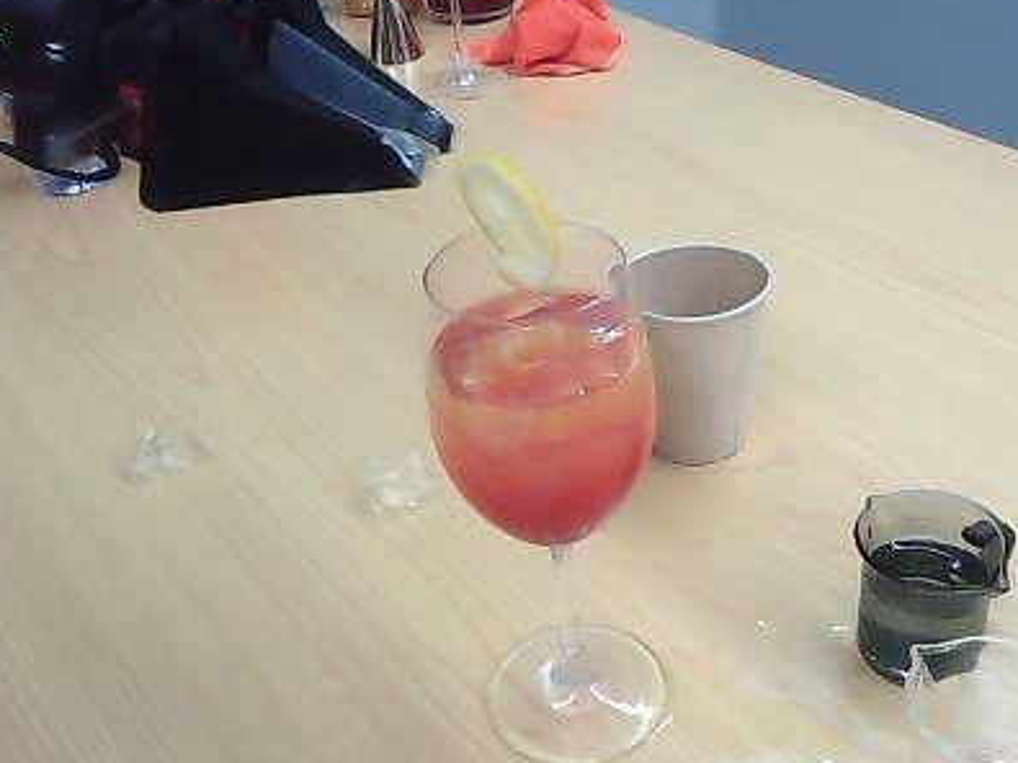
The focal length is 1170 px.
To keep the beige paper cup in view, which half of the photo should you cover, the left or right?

left

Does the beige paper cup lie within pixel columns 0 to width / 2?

no

